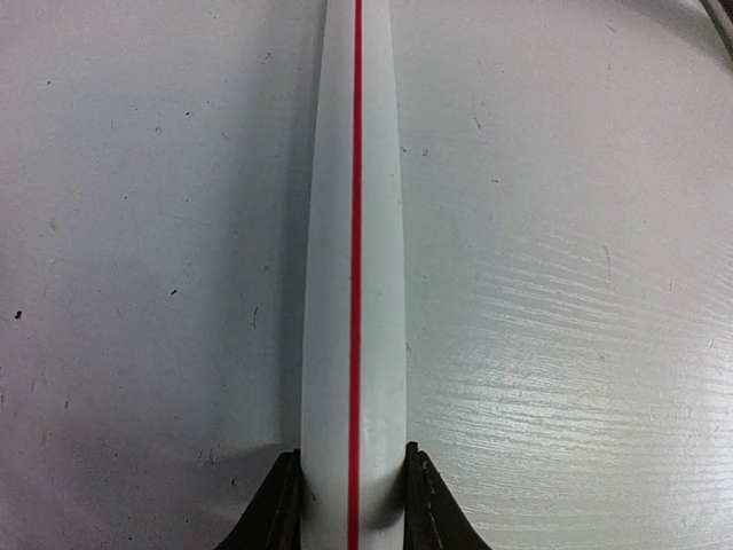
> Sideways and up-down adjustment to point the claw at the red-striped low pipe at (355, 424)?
1 mm to the left / 14 mm up
